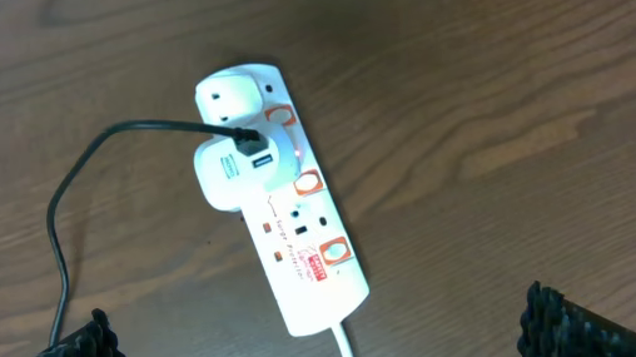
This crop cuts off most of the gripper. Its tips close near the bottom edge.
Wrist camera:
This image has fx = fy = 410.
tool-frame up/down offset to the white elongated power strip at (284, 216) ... down 7 cm
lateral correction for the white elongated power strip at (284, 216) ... left 2 cm
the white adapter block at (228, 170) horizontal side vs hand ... left
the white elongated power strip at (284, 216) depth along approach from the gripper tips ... 19 cm
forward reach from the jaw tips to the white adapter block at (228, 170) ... 18 cm
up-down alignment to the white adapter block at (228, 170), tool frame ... down 3 cm
